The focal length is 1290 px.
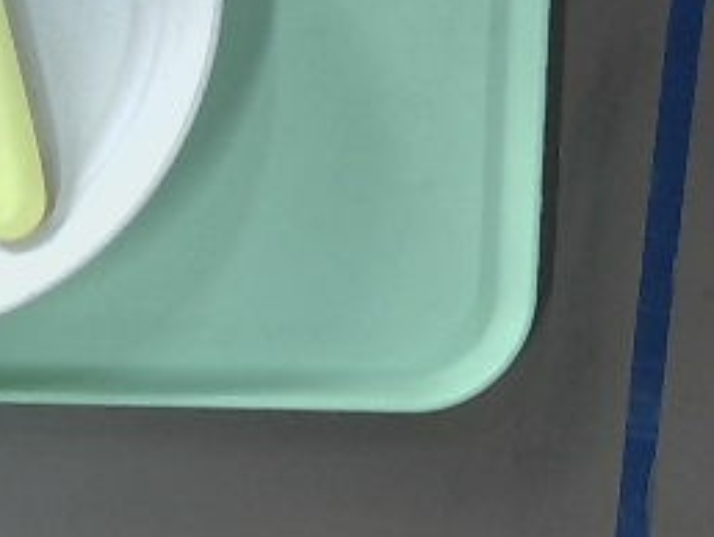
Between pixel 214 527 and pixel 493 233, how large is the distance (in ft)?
0.39

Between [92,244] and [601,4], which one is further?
[601,4]

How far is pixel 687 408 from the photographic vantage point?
1.248 ft

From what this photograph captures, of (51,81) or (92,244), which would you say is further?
(51,81)

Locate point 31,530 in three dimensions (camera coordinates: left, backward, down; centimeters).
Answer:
(9.5, -36.8, 7.7)

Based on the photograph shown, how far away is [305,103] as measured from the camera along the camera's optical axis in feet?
1.22

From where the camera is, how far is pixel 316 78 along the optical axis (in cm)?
37.1

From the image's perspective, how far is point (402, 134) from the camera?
0.37 metres

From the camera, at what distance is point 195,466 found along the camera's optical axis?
371 mm

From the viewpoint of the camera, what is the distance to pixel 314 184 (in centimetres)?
37.1

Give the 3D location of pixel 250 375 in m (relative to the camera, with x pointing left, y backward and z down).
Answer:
(0.031, -0.368, 0.031)

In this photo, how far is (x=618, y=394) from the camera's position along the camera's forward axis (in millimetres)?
379

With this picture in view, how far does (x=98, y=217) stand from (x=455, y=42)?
11.3 centimetres

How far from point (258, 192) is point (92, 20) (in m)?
0.07

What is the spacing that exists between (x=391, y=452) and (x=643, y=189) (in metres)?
0.10

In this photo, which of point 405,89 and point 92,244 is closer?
point 92,244

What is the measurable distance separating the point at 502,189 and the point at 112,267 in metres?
0.11

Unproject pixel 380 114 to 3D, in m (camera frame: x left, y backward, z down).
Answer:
(-0.006, -0.372, -0.044)

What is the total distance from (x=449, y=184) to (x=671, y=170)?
64 mm

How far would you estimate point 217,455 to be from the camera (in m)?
0.37

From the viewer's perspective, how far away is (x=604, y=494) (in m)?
0.38
